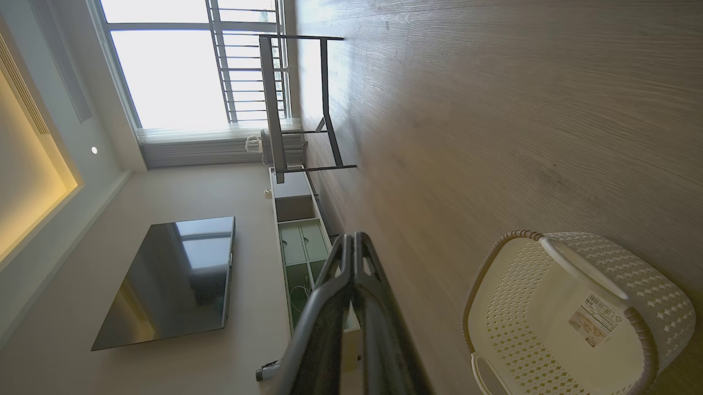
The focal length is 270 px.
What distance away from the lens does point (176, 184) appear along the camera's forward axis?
2.803 meters

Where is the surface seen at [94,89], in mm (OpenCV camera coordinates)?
(-2533, -1041, 2555)

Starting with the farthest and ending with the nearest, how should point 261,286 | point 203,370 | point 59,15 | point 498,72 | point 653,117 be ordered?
1. point 59,15
2. point 261,286
3. point 203,370
4. point 498,72
5. point 653,117

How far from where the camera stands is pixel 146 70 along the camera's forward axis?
2785 millimetres

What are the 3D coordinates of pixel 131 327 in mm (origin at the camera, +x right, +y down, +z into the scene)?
(-1171, 705, 1390)

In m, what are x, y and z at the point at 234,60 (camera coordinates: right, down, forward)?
(-1.296, -1.495, 2.959)

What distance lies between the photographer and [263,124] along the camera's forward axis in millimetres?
3325

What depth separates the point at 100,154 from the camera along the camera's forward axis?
2.650 m

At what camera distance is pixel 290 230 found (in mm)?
1924

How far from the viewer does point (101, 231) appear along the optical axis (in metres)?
2.137

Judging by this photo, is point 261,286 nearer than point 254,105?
Yes

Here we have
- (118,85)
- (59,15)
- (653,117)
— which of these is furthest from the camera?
(118,85)

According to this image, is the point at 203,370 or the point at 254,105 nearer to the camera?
the point at 203,370

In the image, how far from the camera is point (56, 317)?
1494mm

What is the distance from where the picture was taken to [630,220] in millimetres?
360

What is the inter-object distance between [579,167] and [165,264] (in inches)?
85.45

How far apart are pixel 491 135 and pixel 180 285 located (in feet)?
6.110

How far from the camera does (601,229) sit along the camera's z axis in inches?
15.62

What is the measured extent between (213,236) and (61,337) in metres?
0.978

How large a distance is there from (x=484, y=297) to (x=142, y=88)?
12.167 feet

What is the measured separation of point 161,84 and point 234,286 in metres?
2.492

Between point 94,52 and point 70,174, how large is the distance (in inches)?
46.48

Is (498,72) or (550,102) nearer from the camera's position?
(550,102)
